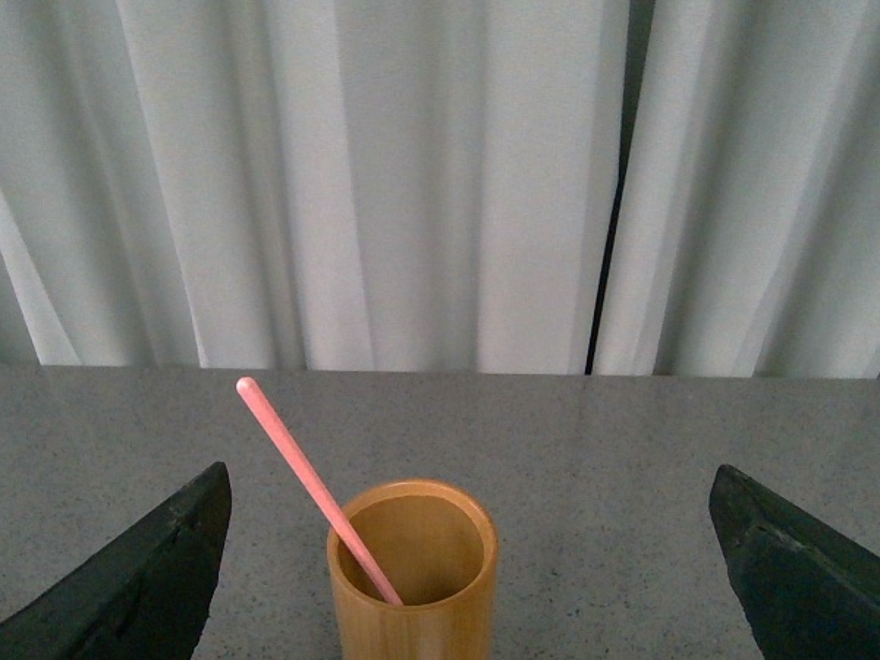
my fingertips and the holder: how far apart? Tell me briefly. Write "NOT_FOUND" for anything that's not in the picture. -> 27 centimetres in a straight line.
